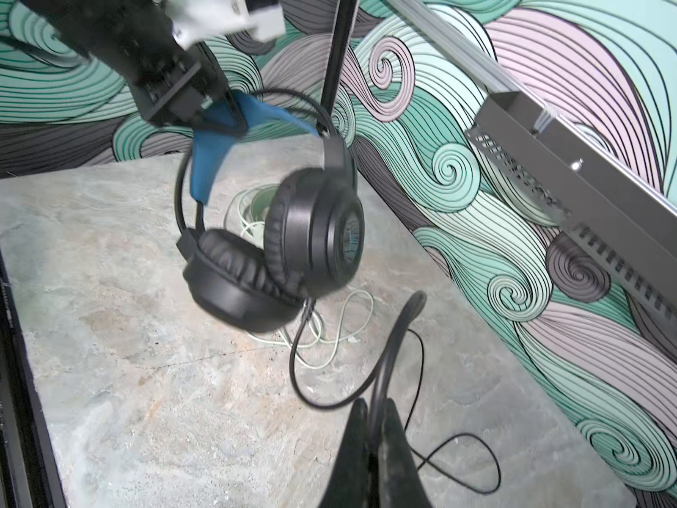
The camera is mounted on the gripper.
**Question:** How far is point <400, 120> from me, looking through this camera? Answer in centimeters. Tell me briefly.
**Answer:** Looks like 70.8 centimetres.

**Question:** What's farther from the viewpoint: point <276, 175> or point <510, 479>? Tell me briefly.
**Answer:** Point <276, 175> is more distant.

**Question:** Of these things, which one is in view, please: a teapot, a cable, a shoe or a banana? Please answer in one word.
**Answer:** Cable

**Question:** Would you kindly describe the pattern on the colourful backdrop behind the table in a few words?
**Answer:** Swirling, wave-like lines

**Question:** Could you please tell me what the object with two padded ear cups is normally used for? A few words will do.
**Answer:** Listening to audio

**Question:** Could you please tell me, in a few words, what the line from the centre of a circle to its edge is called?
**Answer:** The radius

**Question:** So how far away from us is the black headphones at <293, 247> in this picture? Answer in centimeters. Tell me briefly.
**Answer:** The depth is 20.8 centimetres.

